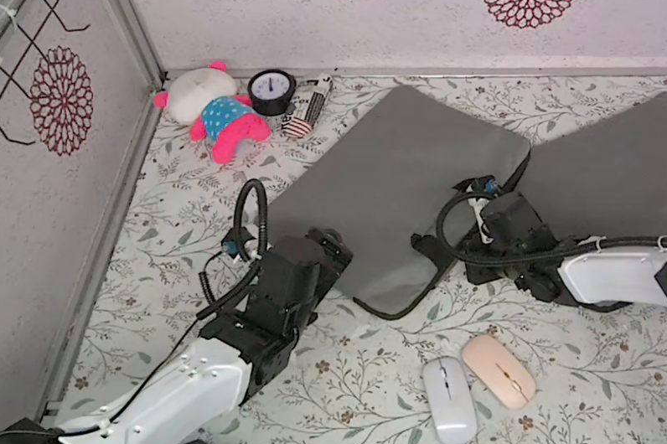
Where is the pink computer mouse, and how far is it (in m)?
(495, 367), 0.850 m
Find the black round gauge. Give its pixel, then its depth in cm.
(271, 90), 117.7 cm
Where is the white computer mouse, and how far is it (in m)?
(450, 394), 0.827 m
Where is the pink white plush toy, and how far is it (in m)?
(207, 99), 1.101 m
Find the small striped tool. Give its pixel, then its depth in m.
(299, 125), 1.114 m
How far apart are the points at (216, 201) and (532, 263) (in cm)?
56.5
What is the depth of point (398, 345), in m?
0.894
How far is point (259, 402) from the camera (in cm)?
84.4
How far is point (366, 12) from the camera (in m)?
1.171
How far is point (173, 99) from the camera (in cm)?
113.0
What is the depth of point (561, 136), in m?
1.148
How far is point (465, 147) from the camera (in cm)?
109.9
